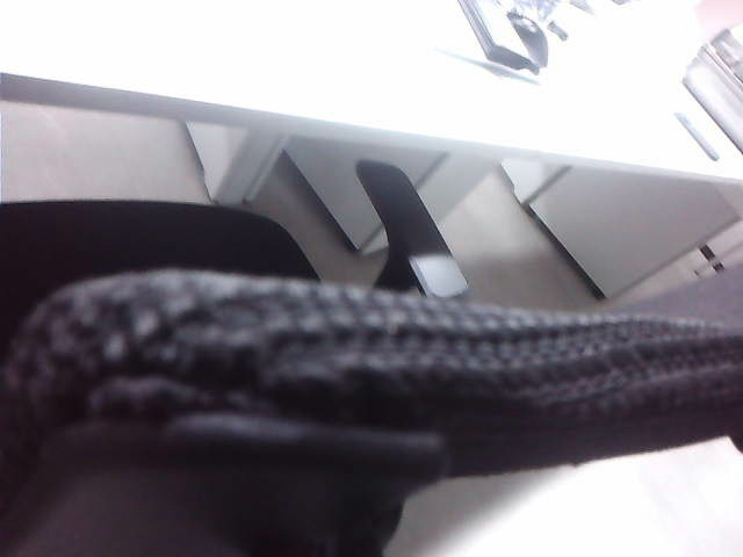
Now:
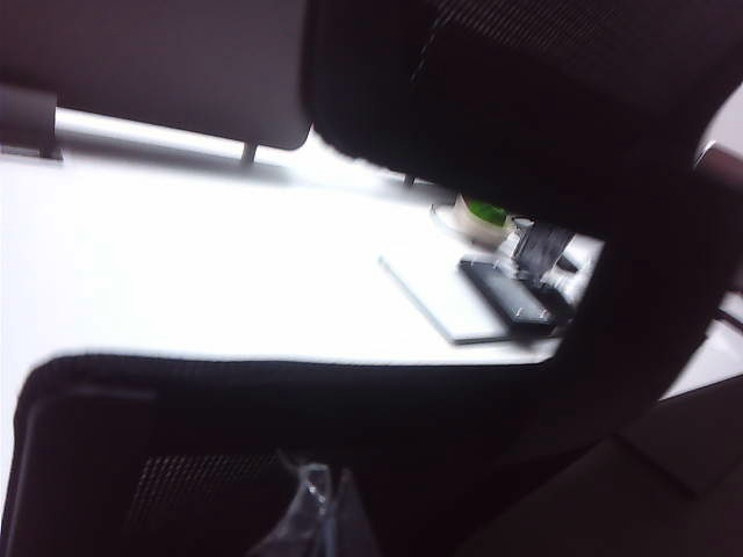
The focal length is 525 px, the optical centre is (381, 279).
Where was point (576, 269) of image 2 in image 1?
[569, 41]
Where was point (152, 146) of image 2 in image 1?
out of view
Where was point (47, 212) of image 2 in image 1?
out of view
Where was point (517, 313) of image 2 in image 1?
[497, 43]
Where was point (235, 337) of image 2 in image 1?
out of view
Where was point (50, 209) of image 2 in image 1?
out of view
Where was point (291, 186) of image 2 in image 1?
out of view
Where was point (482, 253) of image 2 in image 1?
out of view
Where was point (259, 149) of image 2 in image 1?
out of view
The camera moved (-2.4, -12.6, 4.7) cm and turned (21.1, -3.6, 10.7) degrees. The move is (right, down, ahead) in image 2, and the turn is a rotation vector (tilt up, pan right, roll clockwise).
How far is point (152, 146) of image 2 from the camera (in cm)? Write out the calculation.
Match in image 1: out of view, so can't triangulate
Depth by eye ≈ 89.2 cm
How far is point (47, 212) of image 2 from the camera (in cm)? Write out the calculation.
Match in image 1: out of view, so can't triangulate
Depth by eye ≈ 61.1 cm
